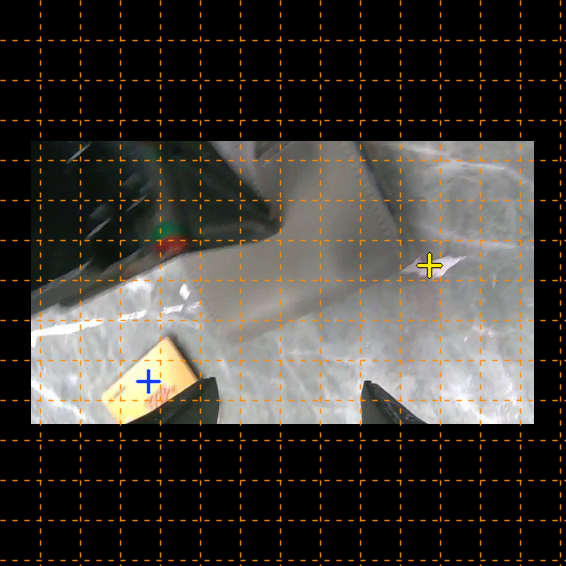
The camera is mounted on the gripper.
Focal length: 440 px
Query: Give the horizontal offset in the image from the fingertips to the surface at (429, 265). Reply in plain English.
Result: 2.3 in to the right to line up with the surface at (429, 265).
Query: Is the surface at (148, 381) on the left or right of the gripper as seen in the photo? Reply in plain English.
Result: Left, judging by the image.
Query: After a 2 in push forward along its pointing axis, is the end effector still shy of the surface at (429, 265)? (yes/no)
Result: Yes
